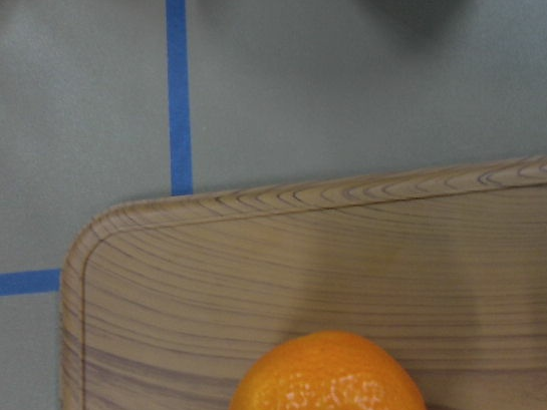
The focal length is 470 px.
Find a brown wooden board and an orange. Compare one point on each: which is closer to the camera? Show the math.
Brown wooden board: at (494, 275), depth ~ 20.0 cm
Orange: at (328, 373), depth ~ 14.8 cm
Depths: 14.8 < 20.0
Answer: orange
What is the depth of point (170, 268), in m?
0.204
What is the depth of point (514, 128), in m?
0.223
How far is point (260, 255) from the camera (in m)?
0.204
